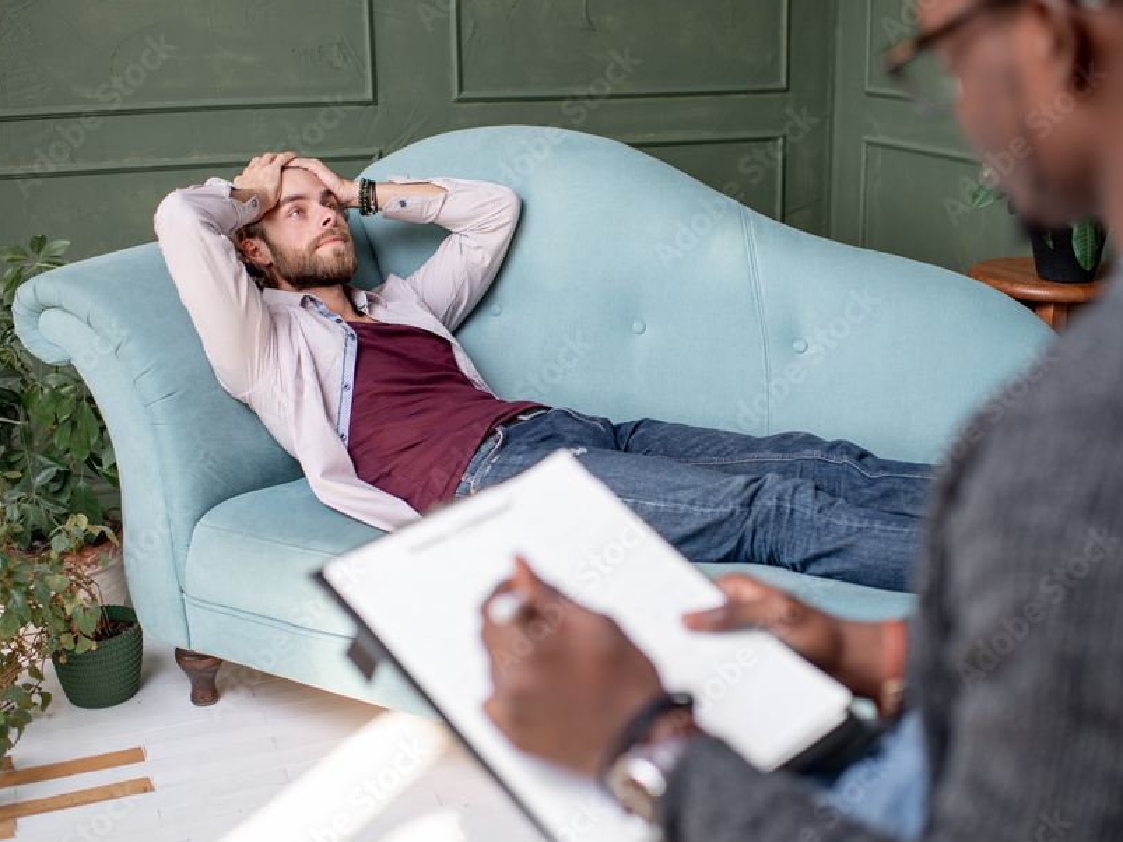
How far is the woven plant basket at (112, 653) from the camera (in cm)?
205.7
